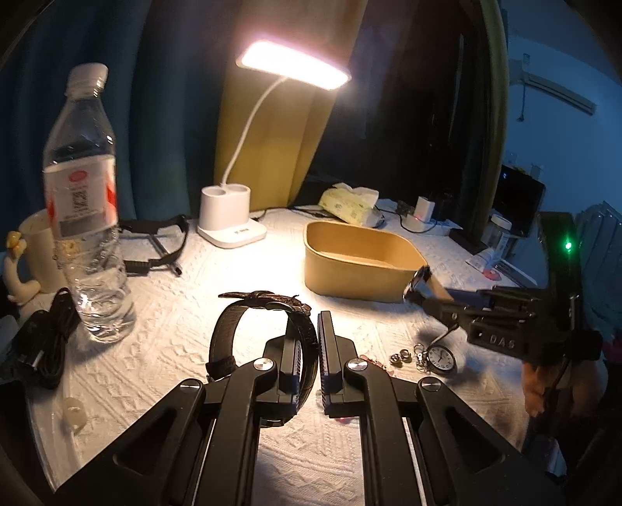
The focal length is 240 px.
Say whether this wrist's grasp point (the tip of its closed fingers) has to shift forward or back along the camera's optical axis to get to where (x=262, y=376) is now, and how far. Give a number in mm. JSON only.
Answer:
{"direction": "back", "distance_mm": 59}

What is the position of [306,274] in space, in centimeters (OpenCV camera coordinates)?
(-0.3, 2.6, 29.5)

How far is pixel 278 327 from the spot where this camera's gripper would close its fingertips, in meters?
0.109

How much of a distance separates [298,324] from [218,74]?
430 mm

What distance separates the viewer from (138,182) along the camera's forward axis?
0.315 metres

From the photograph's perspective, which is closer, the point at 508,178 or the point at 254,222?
the point at 254,222

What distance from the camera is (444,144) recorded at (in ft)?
3.122

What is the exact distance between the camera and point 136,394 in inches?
4.80

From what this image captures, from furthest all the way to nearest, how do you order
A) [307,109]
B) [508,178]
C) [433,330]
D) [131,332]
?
1. [508,178]
2. [307,109]
3. [433,330]
4. [131,332]

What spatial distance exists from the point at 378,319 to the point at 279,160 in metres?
0.352

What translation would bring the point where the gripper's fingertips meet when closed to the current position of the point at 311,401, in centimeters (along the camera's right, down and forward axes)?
(0.3, 8.0, 3.1)

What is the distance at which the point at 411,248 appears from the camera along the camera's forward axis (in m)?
0.336

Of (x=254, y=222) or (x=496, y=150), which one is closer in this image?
(x=254, y=222)

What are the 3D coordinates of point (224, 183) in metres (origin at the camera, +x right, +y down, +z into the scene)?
(-0.139, -0.117, 0.372)

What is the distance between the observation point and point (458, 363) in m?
0.210

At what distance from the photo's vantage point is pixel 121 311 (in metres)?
0.157

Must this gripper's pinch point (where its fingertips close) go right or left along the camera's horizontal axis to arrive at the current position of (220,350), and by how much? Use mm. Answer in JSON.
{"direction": "left", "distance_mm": 45}

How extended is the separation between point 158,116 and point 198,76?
0.095 meters

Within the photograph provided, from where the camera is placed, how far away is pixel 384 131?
878 millimetres

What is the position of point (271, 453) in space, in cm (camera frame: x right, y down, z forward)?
(-2.4, 13.2, 11.7)

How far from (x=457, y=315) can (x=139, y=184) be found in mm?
467

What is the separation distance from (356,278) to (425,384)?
0.211 metres

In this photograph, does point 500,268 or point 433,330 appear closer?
point 433,330

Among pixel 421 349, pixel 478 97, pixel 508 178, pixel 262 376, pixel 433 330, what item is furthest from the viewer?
pixel 508 178

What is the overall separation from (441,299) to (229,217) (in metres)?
0.323

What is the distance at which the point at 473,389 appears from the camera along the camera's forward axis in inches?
6.96

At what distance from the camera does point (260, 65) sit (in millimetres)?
186
